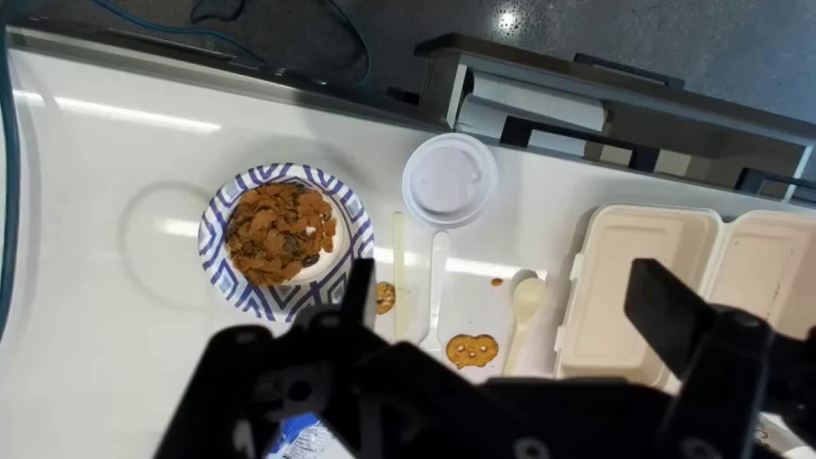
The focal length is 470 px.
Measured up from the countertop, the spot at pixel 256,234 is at 1.7 centimetres.
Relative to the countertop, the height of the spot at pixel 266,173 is 2.9 centimetres.
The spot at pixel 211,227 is 3.5 centimetres above the countertop.
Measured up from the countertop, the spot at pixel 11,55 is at 0.0 centimetres.
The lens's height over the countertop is 43.6 centimetres.
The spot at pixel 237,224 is 2.1 centimetres above the countertop.
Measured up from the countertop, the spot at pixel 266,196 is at 1.9 centimetres.
